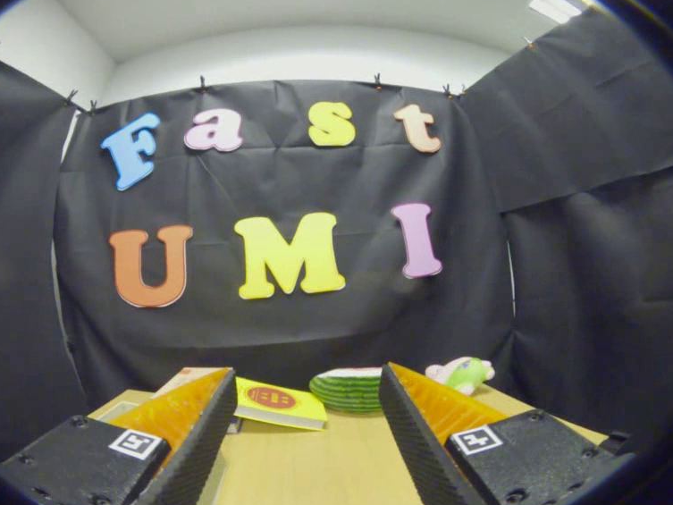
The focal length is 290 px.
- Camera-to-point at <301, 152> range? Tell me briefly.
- It's 106.4 cm away.
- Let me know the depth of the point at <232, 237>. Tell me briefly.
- That's 97.1 cm.
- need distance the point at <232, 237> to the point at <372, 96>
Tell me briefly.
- It comes to 95.9 cm.
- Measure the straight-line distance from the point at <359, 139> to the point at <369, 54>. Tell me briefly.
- It's about 77.1 cm.
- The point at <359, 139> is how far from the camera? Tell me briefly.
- Looks like 111.5 cm.
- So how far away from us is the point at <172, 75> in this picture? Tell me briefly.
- The camera is 111.5 cm from the point at <172, 75>.
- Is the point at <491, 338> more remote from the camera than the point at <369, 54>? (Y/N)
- N
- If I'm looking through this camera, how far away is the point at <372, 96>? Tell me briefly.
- The camera is 117.2 cm from the point at <372, 96>.
